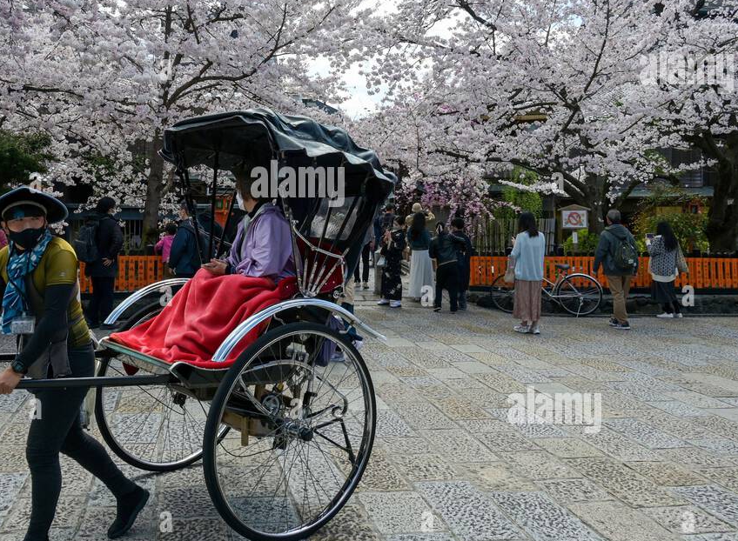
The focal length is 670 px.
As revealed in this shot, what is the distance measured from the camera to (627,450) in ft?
15.0

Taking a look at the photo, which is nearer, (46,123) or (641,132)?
(46,123)

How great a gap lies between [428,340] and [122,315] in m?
5.68

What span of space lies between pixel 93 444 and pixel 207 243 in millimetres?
1688

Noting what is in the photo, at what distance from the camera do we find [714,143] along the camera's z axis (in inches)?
590

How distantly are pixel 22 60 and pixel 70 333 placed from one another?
7954mm

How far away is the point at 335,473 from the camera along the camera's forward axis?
3877 mm

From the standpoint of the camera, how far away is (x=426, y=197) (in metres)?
24.1

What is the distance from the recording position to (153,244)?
11.7 meters

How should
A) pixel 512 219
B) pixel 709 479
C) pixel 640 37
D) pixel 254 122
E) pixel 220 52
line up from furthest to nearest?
1. pixel 512 219
2. pixel 640 37
3. pixel 220 52
4. pixel 709 479
5. pixel 254 122

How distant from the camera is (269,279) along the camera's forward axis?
342cm

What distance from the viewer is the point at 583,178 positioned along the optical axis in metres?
14.2

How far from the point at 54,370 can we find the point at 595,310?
11051 millimetres

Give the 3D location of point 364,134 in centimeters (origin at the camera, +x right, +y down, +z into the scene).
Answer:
(-11, -296, 1455)

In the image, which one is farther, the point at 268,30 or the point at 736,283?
the point at 736,283

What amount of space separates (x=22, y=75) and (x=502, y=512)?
9160 mm

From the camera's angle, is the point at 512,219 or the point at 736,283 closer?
the point at 736,283

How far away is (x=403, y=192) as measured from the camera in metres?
20.9

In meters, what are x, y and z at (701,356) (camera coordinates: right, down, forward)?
(3.85, 0.98, 8.43)

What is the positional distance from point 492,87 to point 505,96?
0.49 m

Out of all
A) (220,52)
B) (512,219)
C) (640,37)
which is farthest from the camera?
(512,219)

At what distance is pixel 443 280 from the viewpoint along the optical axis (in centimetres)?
1234

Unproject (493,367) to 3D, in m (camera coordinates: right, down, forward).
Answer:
(1.28, 1.00, 7.30)
